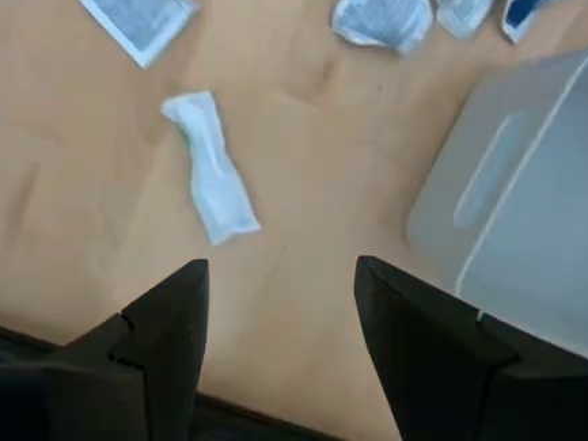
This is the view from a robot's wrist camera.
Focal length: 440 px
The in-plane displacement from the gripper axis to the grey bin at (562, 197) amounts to 18.9 centimetres to the right and 3.6 centimetres down.
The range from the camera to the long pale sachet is 25.5 centimetres.
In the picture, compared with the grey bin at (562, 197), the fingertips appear lower.
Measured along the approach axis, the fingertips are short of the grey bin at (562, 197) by 15.6 centimetres.
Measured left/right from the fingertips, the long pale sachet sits 2.6 centimetres to the left.
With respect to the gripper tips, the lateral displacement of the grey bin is 18.9 centimetres to the right.
